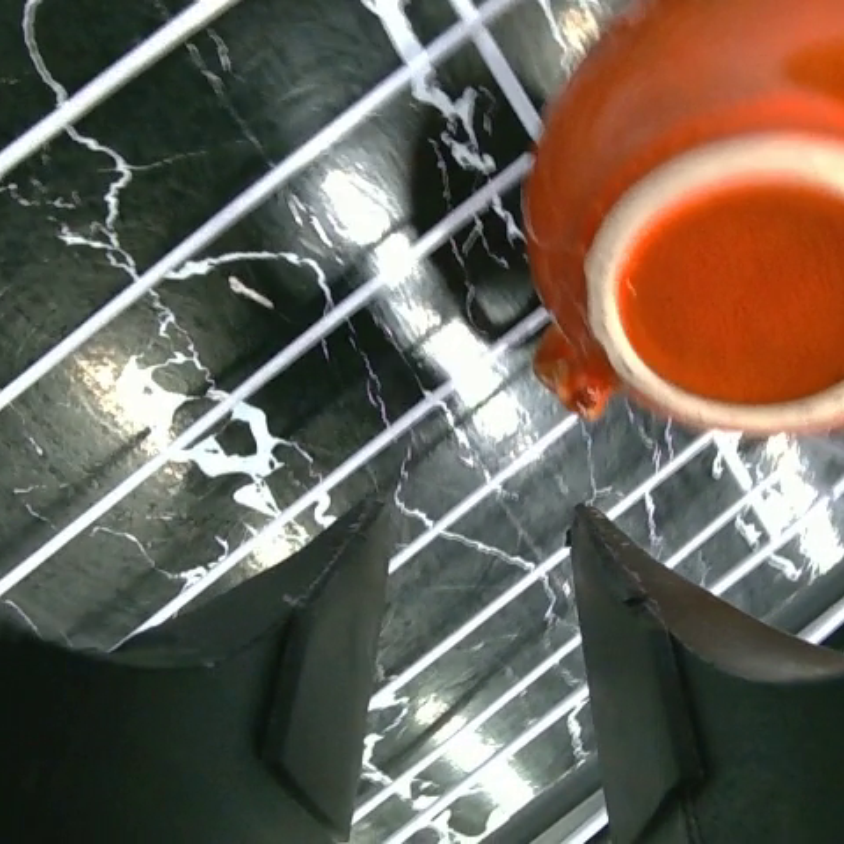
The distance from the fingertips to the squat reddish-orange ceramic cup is 89 millimetres.
